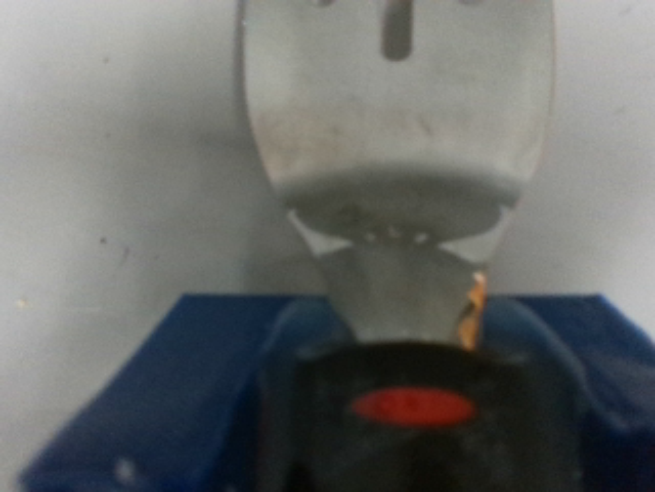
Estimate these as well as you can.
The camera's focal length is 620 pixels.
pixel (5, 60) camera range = 0.18 m
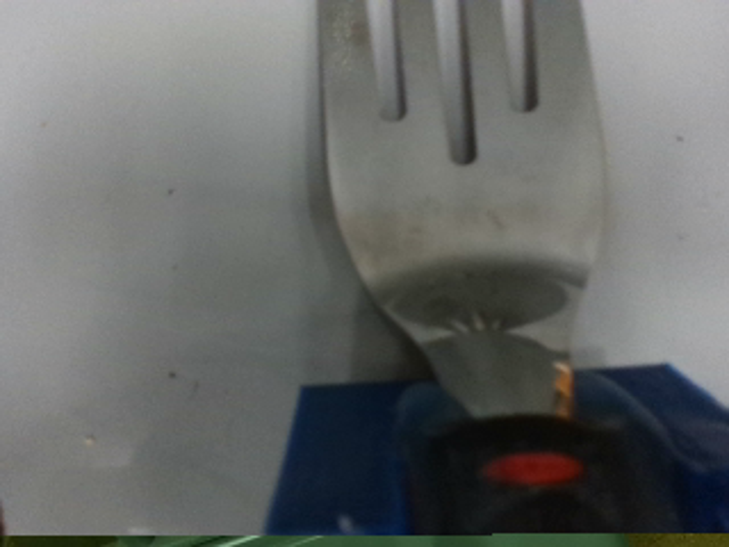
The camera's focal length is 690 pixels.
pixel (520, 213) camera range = 0.10 m
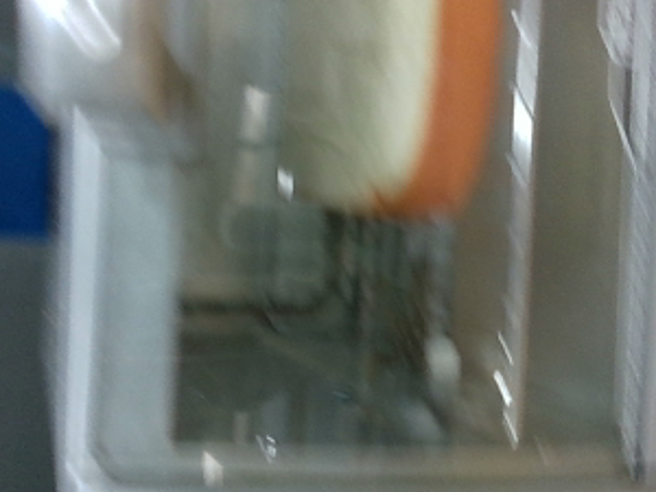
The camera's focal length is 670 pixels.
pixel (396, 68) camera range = 0.21 m
